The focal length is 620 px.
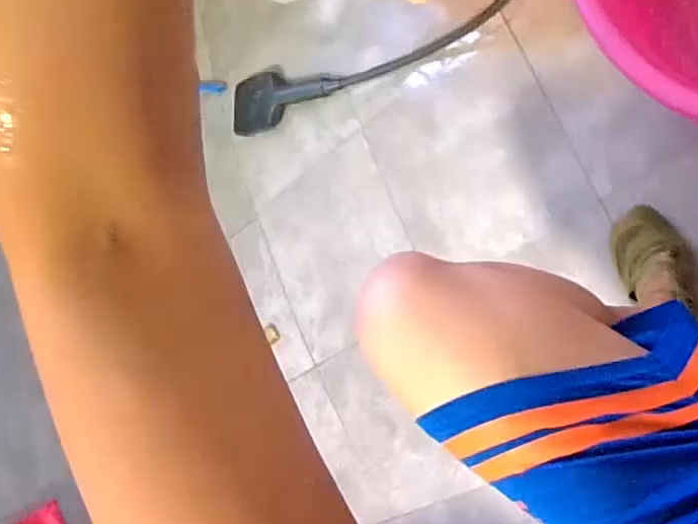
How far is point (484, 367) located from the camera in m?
0.43

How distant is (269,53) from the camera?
117.6cm

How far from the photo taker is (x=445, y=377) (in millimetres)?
447

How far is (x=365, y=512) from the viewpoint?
1.08 m

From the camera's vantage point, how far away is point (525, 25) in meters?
0.83

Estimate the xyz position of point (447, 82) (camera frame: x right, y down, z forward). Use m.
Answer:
(0.144, -0.274, 0.922)

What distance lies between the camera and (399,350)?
46.3 centimetres

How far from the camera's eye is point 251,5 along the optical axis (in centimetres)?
121.7

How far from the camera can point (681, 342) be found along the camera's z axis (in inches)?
18.31

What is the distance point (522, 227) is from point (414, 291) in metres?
0.48

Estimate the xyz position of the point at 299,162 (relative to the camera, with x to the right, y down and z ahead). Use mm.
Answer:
(-93, -169, 1101)

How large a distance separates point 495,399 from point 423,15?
0.74 metres

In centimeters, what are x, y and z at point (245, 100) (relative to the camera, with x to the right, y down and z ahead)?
(-21.6, -29.3, 116.7)

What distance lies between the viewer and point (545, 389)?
1.453 ft
